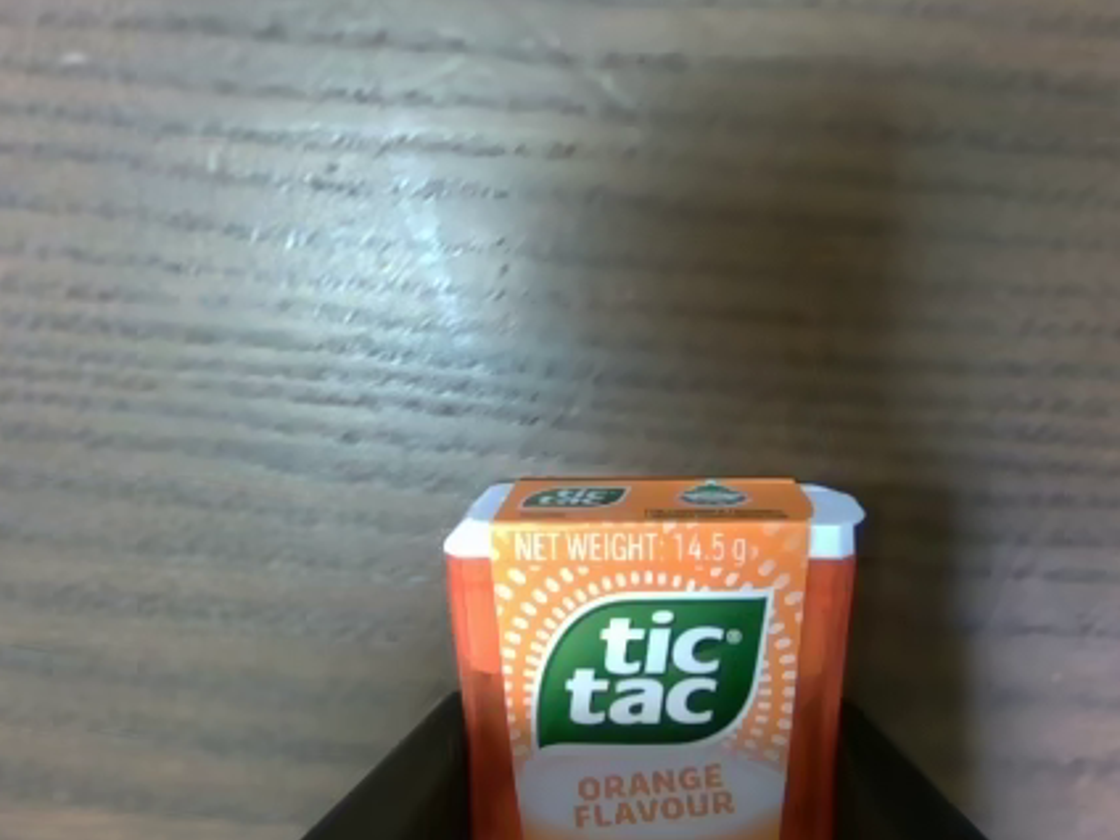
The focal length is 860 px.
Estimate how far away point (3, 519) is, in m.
0.09
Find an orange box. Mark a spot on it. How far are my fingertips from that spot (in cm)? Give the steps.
Where the fingertips would meet: pixel (636, 752), depth: about 9.6 cm
Orange box: pixel (648, 590), depth: about 7.2 cm
Forward = object depth - fingertip depth = 7.2 - 9.6 = -2.4 cm
Right of the fingertips: about 0.1 cm
Down from the fingertips: about -2.3 cm
Total distance = sqrt(forward^2 + right^2 + down^2) = sqrt((-2.4)^2 + 0.1^2 + (-2.3)^2) = 3.3 cm
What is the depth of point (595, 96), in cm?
8.5
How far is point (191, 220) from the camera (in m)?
0.09
